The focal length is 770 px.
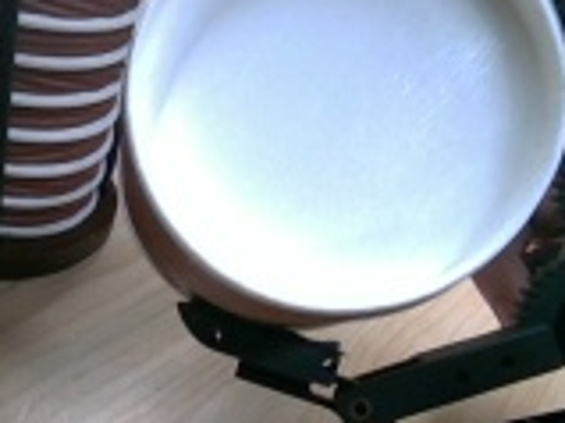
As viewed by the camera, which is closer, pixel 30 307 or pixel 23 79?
pixel 23 79

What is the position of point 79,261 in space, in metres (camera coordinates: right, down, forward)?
(-0.080, 0.020, 0.295)

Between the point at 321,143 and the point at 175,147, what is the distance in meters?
0.023

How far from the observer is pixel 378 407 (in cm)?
18.0

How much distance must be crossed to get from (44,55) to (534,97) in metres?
0.163

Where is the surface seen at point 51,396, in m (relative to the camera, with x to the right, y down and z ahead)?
(-0.074, 0.059, 0.237)

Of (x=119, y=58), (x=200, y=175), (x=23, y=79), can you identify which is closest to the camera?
(x=200, y=175)

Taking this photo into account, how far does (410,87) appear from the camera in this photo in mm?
129

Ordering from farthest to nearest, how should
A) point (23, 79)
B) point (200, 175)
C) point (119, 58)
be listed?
point (119, 58) → point (23, 79) → point (200, 175)

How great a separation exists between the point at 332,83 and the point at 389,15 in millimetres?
14

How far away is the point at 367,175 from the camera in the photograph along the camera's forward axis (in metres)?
0.127

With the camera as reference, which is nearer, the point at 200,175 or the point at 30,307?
the point at 200,175

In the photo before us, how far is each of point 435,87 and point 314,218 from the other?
0.092 ft

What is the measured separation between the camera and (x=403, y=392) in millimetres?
179

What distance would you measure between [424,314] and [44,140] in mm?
180

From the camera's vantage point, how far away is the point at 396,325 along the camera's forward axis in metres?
0.333

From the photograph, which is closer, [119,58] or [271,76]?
[271,76]

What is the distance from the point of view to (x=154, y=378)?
0.855ft

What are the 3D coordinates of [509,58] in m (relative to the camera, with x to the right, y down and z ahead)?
(0.034, -0.023, 0.129)

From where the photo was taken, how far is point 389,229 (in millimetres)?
126

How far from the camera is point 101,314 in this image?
0.277m

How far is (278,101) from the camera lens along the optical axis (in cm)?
12.7
